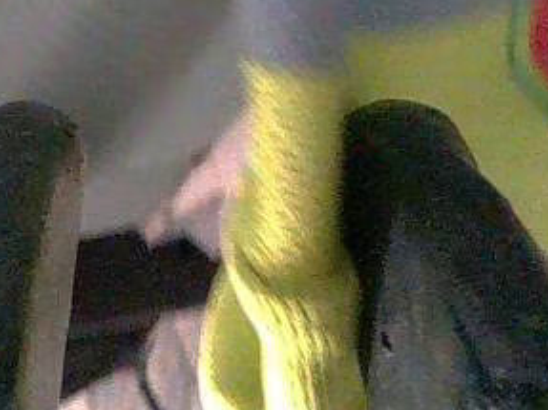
From this vantage point, how far off is point (470,271)? Answer: 6.9 centimeters or so.
From this vantage point, how far off is point (65,182)? Answer: 8.9 centimeters or so.
From this vantage point, how far off is point (390,365)? Answer: 7.8 centimeters or so.
From this vantage point, how far off is point (482,269)? Answer: 6.9 centimeters or so.
From this vantage point, how far off is point (438,153)? Answer: 8.0 centimeters or so.
From this vantage point, how far off is point (310,344)? Answer: 8.2 centimeters or so.
